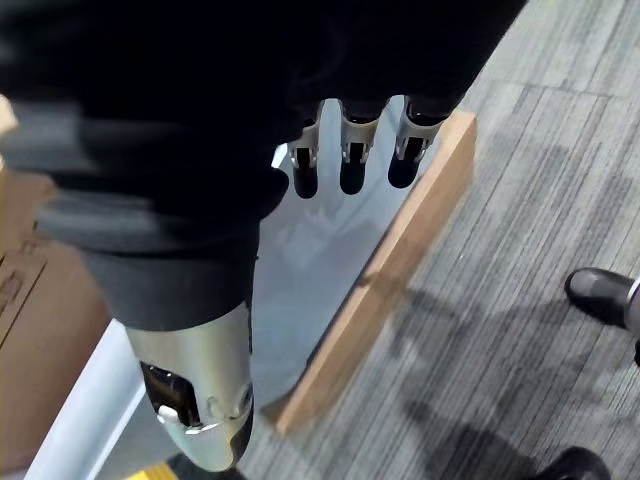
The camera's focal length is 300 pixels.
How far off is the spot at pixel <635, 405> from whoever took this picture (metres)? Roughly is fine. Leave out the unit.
0.41
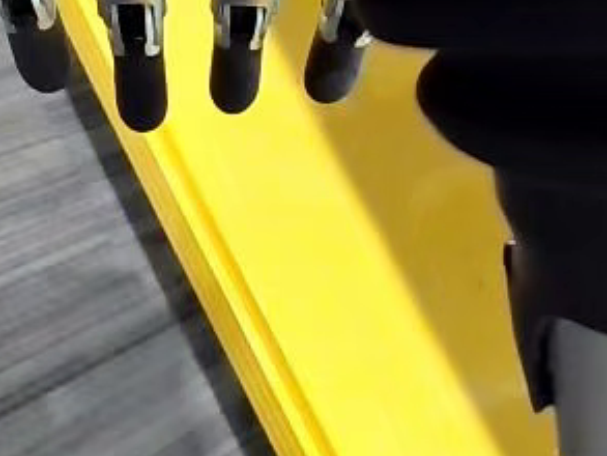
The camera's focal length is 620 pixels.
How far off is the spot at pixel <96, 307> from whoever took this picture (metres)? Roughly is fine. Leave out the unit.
0.59
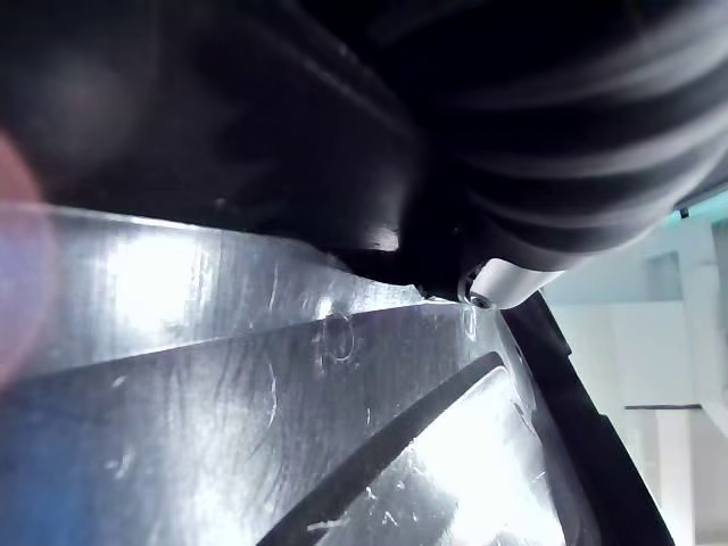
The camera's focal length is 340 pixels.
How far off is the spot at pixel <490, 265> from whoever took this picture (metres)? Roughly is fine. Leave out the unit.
0.07
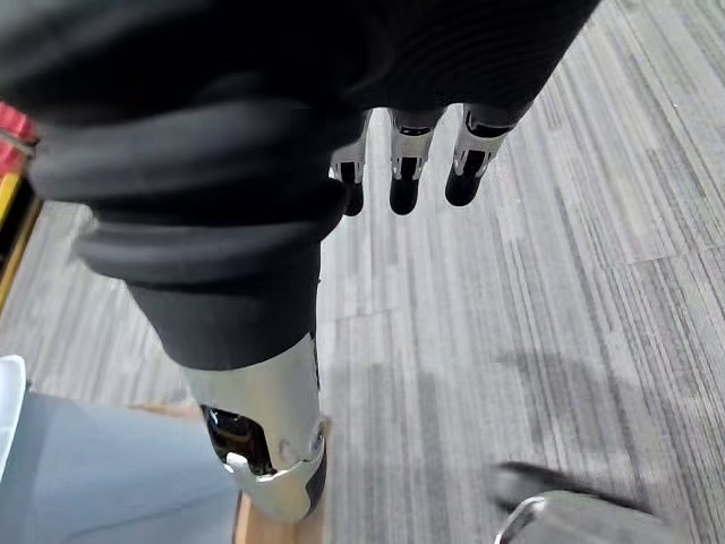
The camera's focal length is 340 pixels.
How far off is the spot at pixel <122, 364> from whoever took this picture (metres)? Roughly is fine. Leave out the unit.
1.09
